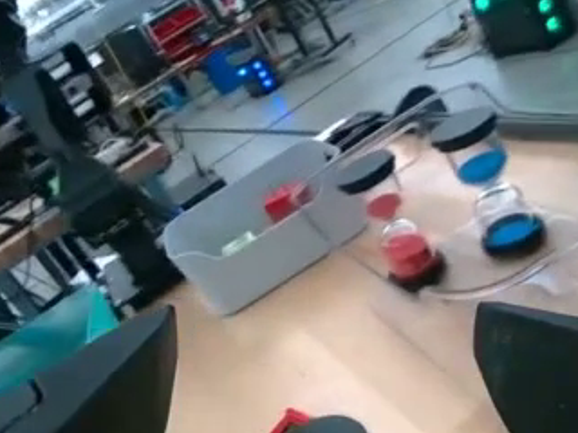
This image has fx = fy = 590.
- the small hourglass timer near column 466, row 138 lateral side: Right.
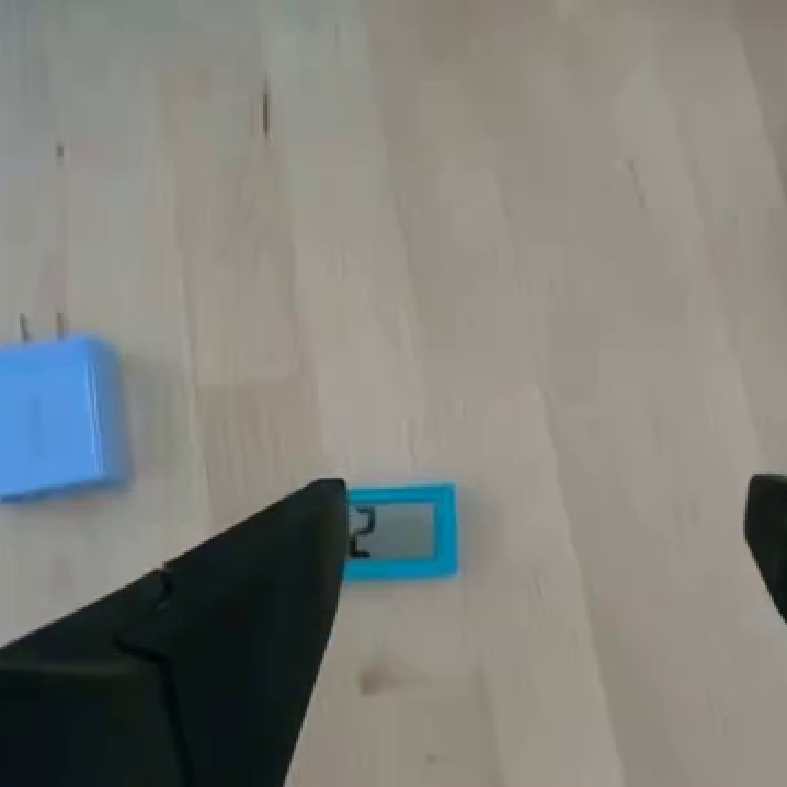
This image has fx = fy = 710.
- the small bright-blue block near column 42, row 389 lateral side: Left.
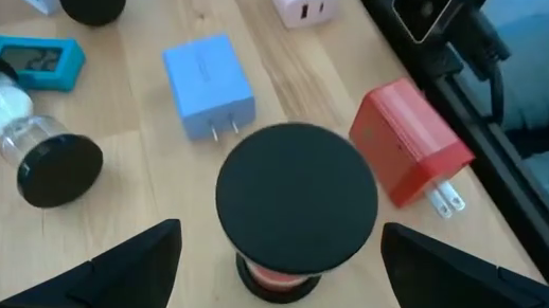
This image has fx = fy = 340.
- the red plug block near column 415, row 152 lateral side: Right.
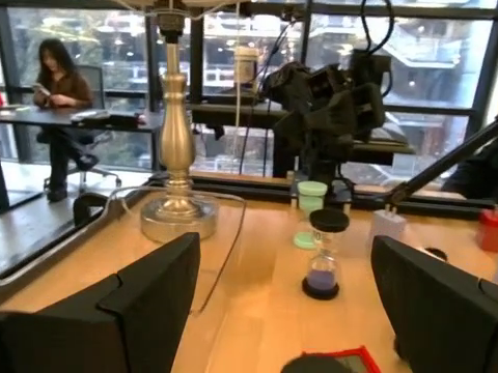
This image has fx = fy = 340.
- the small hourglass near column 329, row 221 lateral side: Right.
